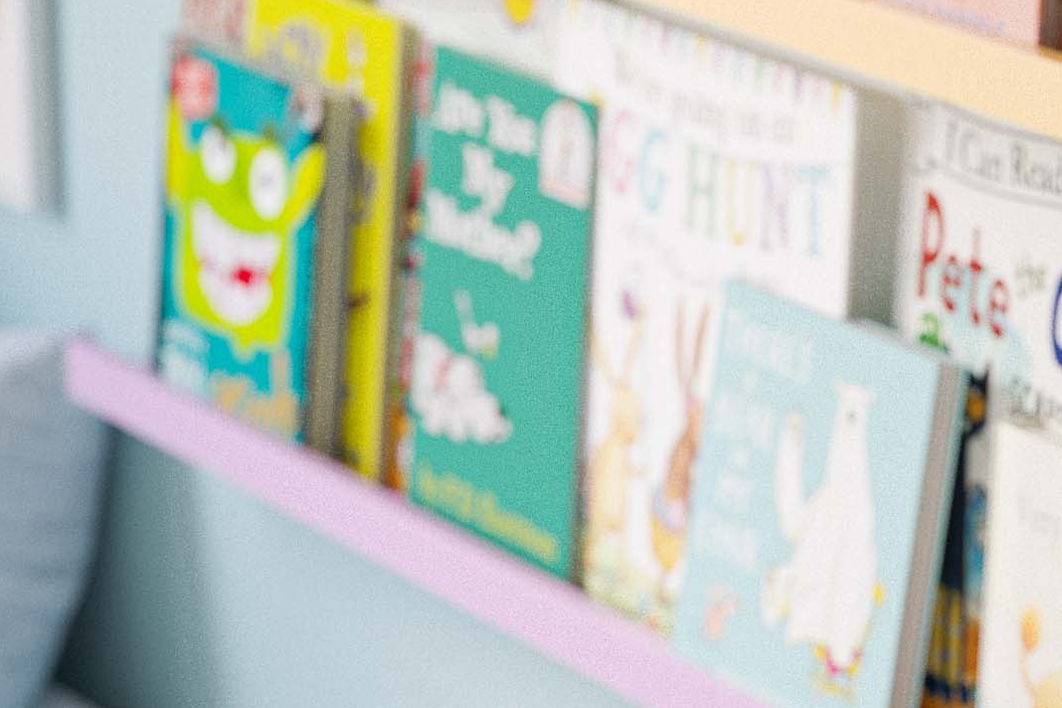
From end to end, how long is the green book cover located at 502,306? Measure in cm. Around 17 centimetres, longest side.
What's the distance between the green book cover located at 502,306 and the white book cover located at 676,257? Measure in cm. I get 10 centimetres.
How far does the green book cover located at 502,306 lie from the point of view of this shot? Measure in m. I'd estimate 1.67 metres.
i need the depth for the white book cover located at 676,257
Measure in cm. The white book cover located at 676,257 sits about 159 centimetres away.
